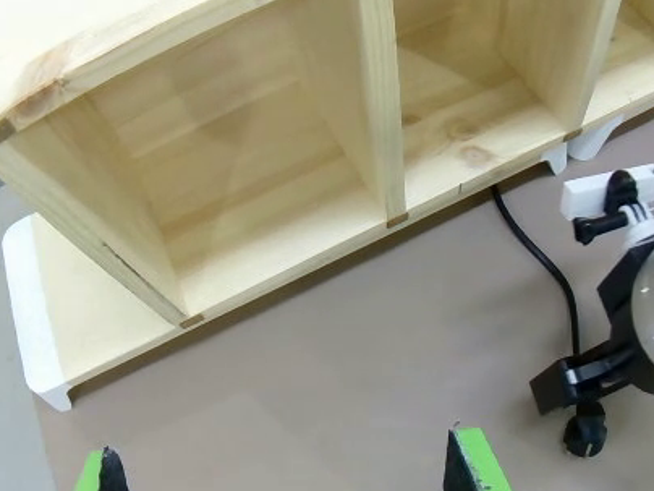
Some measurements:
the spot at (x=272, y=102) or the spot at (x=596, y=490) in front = the spot at (x=596, y=490)
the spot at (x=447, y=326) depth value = 20.0 inches
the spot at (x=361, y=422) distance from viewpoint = 19.0 inches
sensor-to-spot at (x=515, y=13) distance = 18.9 inches
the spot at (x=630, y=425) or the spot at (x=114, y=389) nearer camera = the spot at (x=630, y=425)
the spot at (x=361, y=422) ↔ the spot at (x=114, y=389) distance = 9.5 inches
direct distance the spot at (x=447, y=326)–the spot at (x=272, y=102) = 10.5 inches
